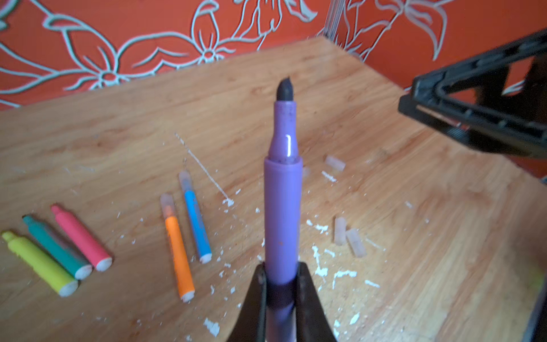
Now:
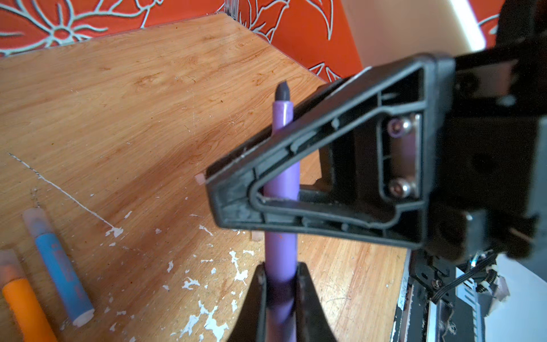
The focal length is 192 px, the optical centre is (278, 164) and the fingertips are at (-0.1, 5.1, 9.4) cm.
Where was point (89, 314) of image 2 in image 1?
[209, 256]
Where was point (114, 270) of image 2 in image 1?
[225, 231]
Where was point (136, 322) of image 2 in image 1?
[236, 277]
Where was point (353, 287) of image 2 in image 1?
[445, 332]
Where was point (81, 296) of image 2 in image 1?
[205, 241]
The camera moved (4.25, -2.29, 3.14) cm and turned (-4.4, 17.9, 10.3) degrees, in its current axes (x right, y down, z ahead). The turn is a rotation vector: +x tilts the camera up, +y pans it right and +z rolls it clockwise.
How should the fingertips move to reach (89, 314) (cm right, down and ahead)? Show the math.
In image 1: (209, 256)
Lens distortion: small
Without the rotation = (209, 256) rotated by (4.4, -17.9, -10.3) degrees = (155, 270)
Shift in x = 155 - 89 = 66 px
Pixels from centre = 155 - 278 = -123 px
Depth = (focal length * move right - pixels from centre * move ahead) / shift = (192 * 4.25 - (-123) * 3.14) / 66 = (816 - (-386.22)) / 66 = 1202.22 / 66 = 18.2 cm
Right of the camera: about -17.9 cm
Down from the camera: about 13.3 cm
From the fingertips = (right, down, depth) - fingertips = (-17.9, 13.3, 18.2) - (-0.1, 5.1, 9.4) = (-17.8, 8.2, 8.8) cm
Would closing now pinch that exact spot? no
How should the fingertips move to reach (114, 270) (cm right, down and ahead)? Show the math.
In image 1: (225, 231)
Lens distortion: small
Without the rotation = (225, 231) rotated by (4.4, -17.9, -10.3) degrees = (169, 238)
Shift in x = 169 - 114 = 55 px
Pixels from centre = 169 - 278 = -109 px
Depth = (focal length * move right - pixels from centre * move ahead) / shift = (192 * 4.25 - (-109) * 3.14) / 55 = (816 - (-342.26)) / 55 = 1158.26 / 55 = 21.1 cm
Right of the camera: about -18.1 cm
Down from the camera: about 10.9 cm
From the fingertips = (right, down, depth) - fingertips = (-18.1, 10.9, 21.1) - (-0.1, 5.1, 9.4) = (-18.0, 5.8, 11.7) cm
Would closing now pinch that exact spot? no
